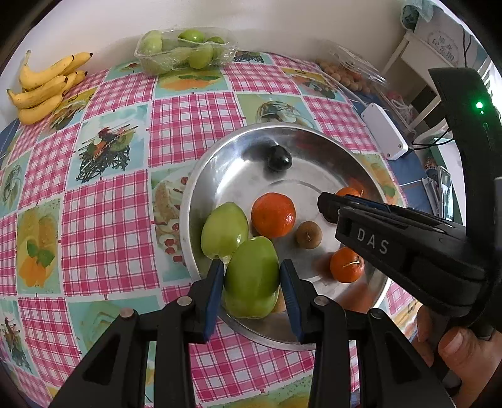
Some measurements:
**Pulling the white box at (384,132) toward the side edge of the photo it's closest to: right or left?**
right

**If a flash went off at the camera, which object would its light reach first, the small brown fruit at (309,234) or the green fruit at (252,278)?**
the green fruit

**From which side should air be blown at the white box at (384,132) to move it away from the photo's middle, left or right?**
left

